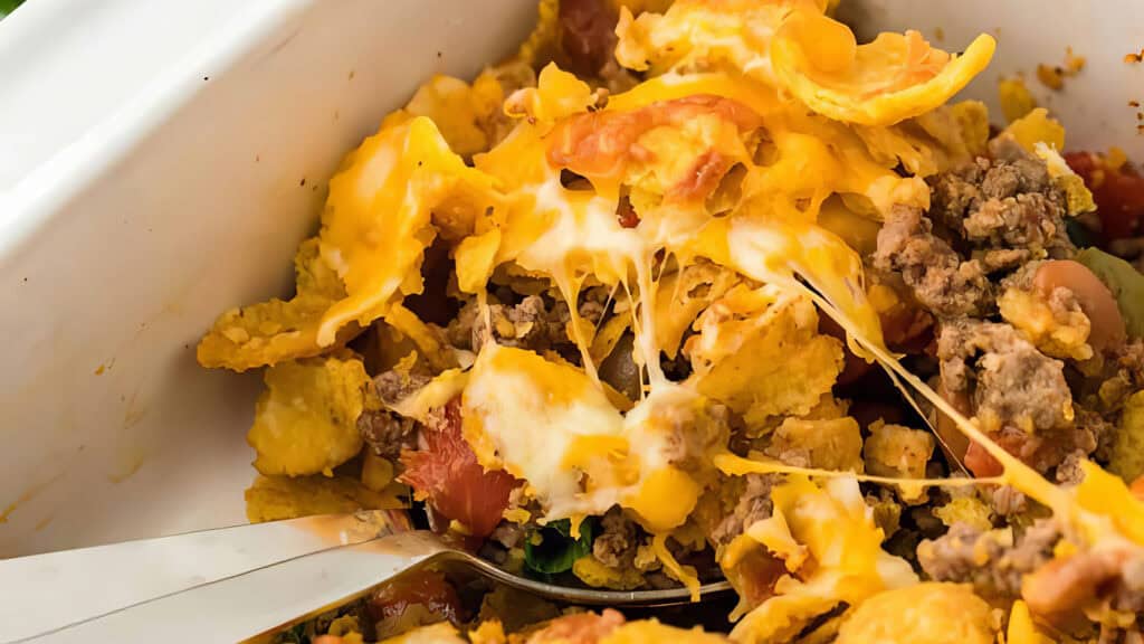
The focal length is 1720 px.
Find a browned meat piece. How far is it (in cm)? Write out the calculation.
Position in the image: (520, 324)
Edge pixels: (445, 331), (603, 314)
Apparent span = sqrt((603 - 445)^2 + (331 - 314)^2) = 159 px
Real span ≈ 2.7 cm
Distance from the camera = focal length * real span / apparent span = 1720 * 2.7 / 159 = 29.2 cm
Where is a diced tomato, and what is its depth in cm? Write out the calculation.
Position in the image: (625, 131)
Edge pixels: (546, 153), (758, 115)
Apparent span = sqrt((758 - 546)^2 + (153 - 115)^2) = 215 px
Real span ≈ 3.7 cm
Distance from the camera = focal length * real span / apparent span = 1720 * 3.7 / 215 = 29.6 cm
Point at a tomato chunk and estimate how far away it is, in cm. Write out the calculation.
Position in the image: (457, 475)
Edge pixels: (423, 428), (493, 527)
Apparent span = sqrt((493 - 423)^2 + (527 - 428)^2) = 121 px
Real span ≈ 2.0 cm
Distance from the camera = focal length * real span / apparent span = 1720 * 2.0 / 121 = 28.4 cm
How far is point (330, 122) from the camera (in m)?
0.304
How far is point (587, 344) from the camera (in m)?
0.291
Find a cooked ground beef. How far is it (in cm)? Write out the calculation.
Position in the image: (974, 231)
Edge pixels: (904, 277), (1050, 179)
Apparent span = sqrt((1050 - 904)^2 + (277 - 179)^2) = 176 px
Real span ≈ 3.0 cm
Distance from the camera = focal length * real span / apparent span = 1720 * 3.0 / 176 = 29.3 cm
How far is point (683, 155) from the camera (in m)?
0.287
